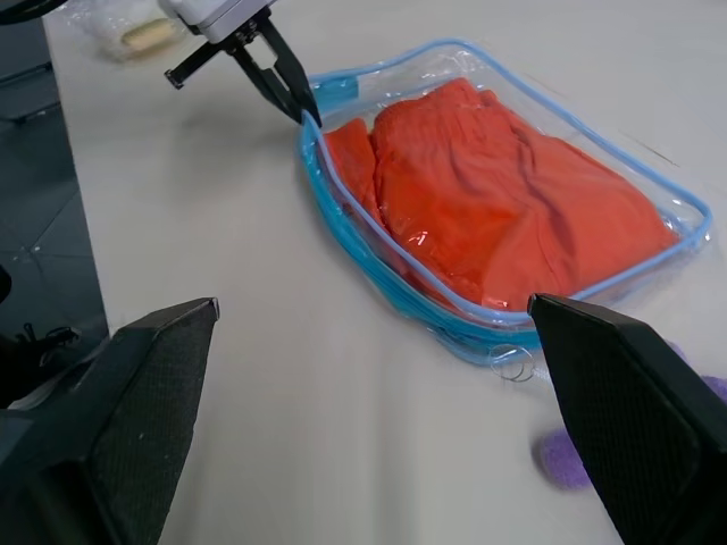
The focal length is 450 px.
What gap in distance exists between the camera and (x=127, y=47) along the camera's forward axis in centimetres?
42.9

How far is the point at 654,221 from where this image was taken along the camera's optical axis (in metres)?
0.26

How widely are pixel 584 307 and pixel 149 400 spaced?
0.08 meters

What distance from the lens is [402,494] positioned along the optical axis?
20.1cm

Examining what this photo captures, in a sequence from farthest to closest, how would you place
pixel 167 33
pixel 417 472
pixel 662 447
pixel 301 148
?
1. pixel 167 33
2. pixel 301 148
3. pixel 417 472
4. pixel 662 447

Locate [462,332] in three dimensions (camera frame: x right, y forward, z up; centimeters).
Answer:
(5.4, 22.5, -3.1)

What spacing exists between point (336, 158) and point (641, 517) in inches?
10.60

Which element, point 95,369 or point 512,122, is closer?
point 95,369

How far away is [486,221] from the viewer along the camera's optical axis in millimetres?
256

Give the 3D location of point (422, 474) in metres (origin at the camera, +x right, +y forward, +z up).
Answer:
(0.031, 0.208, -0.095)

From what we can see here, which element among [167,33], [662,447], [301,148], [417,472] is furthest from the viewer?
[167,33]

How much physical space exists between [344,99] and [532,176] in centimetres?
16.7

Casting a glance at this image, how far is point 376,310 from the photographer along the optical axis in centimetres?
24.5

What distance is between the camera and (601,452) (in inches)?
2.90

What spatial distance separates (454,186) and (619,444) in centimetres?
22.1

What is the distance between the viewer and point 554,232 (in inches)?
9.95

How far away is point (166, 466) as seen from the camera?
0.07 m

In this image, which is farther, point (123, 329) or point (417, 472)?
point (417, 472)

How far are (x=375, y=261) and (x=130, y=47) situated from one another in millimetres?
361

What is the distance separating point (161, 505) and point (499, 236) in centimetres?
21.7

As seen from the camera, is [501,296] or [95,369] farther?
[501,296]

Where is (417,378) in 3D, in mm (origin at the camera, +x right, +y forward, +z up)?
(32, 229, -55)

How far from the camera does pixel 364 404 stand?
0.22m
